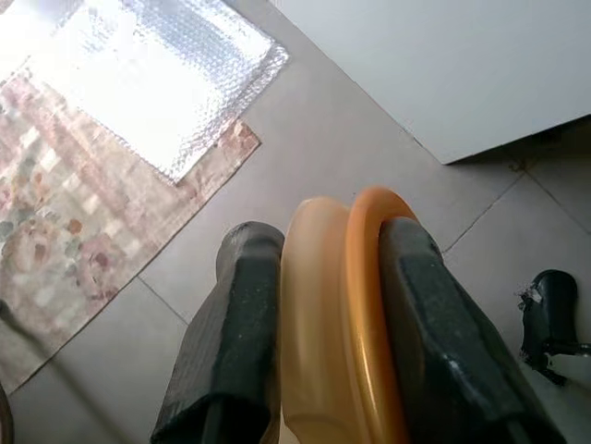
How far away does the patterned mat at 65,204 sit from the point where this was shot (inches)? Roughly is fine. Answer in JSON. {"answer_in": 26}
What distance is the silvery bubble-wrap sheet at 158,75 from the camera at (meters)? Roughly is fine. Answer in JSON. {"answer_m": 0.62}
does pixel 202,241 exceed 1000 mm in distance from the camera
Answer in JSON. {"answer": false}
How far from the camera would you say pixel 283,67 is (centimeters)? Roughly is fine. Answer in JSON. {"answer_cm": 62}
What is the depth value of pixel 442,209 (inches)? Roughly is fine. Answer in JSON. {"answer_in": 25}
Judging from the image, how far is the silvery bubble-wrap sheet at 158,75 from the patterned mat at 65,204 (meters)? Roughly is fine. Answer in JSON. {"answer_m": 0.28}
